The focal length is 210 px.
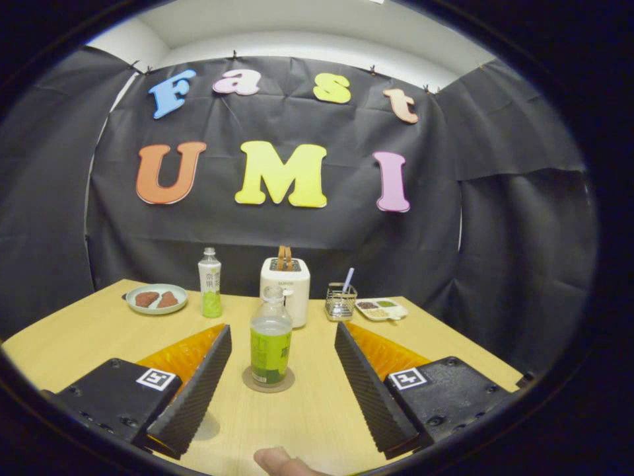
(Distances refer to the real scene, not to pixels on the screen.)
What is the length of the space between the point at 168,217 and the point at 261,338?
0.681 m

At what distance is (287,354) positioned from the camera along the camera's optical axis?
0.283m

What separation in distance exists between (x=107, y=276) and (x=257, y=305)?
0.728m

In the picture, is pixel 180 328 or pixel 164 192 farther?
pixel 164 192

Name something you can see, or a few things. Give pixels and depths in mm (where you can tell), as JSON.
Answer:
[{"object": "round brown coaster", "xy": [269, 389], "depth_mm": 267}, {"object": "wire holder", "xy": [341, 301]}, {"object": "wooden table", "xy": [74, 337]}, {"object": "white toaster", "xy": [287, 284]}, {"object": "clear bottle", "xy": [271, 344]}, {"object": "small white tray", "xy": [382, 309], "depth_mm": 639}]

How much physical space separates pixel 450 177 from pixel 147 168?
56.10 inches

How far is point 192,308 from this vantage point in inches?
20.40

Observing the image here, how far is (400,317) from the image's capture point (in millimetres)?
583

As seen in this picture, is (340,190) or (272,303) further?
(340,190)

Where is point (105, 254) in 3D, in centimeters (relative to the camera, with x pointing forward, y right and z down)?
(56.9, -90.7, 7.6)

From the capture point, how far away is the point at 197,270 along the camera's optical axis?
2.297ft

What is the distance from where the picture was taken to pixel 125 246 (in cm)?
60.6

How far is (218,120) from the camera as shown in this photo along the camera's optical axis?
27.74 inches

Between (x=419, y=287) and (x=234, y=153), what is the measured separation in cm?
106.1

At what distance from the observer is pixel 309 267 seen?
0.800 m

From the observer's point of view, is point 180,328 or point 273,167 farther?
point 273,167

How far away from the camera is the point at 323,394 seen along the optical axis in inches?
10.54

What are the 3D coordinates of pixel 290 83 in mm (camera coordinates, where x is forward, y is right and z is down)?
(772, -89, -878)
